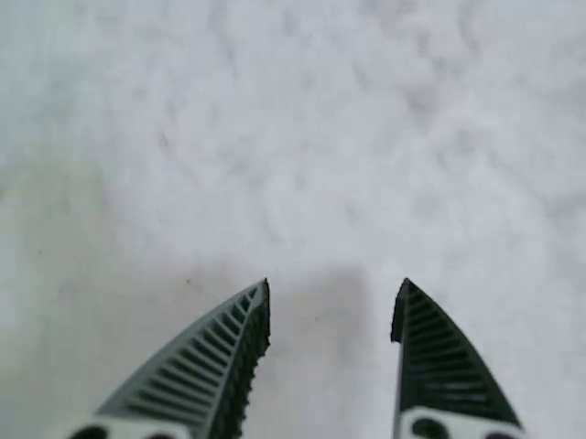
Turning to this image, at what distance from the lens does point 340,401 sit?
124 millimetres

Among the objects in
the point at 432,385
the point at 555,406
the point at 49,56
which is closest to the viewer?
the point at 432,385

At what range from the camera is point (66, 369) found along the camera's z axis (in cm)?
13.1

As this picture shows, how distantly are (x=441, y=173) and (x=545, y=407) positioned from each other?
0.074 metres

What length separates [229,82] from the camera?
0.137 metres

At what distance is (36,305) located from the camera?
0.135 meters

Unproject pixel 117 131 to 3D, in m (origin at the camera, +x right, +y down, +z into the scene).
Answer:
(-0.055, -0.028, 0.139)

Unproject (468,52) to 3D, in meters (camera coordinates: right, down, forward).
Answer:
(0.058, -0.051, 0.131)

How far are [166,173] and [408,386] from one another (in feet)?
0.310

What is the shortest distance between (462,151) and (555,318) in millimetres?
56

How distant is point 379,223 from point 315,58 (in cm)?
5.7

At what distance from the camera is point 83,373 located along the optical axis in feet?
0.429

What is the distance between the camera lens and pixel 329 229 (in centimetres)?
12.9

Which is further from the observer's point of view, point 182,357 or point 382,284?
point 382,284

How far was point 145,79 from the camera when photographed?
14.1cm

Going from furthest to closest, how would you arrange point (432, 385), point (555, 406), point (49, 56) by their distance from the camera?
point (49, 56) > point (555, 406) > point (432, 385)

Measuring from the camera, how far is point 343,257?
127 mm

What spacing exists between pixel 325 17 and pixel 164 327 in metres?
0.111

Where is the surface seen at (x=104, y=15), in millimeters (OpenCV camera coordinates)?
(-62, -69, 145)

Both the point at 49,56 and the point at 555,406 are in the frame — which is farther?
the point at 49,56

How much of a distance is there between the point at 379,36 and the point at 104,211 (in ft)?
0.345

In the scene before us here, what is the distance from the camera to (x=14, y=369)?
133 millimetres

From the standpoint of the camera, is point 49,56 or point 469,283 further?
point 49,56
